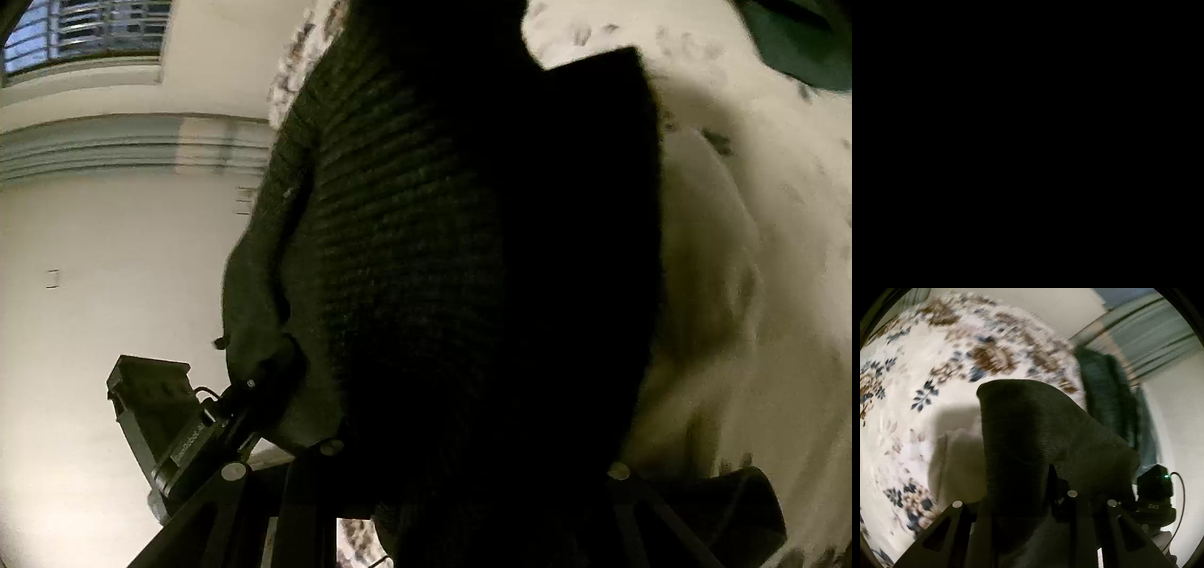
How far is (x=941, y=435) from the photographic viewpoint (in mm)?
200

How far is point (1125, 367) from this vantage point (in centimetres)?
97.1

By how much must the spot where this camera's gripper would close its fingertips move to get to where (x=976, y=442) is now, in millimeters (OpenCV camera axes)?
(-106, -15, 94)

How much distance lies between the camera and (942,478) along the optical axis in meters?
0.177

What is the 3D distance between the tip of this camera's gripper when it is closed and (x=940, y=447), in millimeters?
182

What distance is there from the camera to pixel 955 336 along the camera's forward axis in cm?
26.8

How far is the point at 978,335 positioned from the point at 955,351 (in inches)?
4.97

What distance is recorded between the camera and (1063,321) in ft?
2.538

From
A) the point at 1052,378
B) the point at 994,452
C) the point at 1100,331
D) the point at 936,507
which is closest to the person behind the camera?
the point at 994,452

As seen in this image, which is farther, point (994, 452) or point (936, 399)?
point (936, 399)

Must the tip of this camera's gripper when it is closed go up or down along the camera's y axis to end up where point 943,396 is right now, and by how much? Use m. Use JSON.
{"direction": "up", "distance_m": 0.111}

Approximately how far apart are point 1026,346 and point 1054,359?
0.166 m

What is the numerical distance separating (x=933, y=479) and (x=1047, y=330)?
3.146ft

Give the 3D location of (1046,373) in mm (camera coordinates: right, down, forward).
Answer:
(50, -226, 473)

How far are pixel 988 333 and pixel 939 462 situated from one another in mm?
443

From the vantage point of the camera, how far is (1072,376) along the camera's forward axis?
23.81 inches

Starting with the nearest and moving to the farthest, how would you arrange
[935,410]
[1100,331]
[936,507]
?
[936,507], [935,410], [1100,331]

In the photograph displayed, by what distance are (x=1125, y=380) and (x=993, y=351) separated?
2.011 feet

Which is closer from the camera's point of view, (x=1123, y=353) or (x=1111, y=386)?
(x=1111, y=386)

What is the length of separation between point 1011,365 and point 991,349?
8.8 cm

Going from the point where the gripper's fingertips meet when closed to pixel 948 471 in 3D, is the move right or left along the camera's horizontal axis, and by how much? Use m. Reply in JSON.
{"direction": "left", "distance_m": 0.148}

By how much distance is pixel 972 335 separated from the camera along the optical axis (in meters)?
0.309

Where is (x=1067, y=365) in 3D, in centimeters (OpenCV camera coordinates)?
(17.6, -35.5, 61.8)

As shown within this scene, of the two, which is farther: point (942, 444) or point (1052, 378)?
point (1052, 378)

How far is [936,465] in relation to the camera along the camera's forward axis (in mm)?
179

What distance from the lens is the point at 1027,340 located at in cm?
48.1

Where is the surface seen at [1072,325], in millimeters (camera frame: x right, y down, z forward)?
(321, -890, 792)
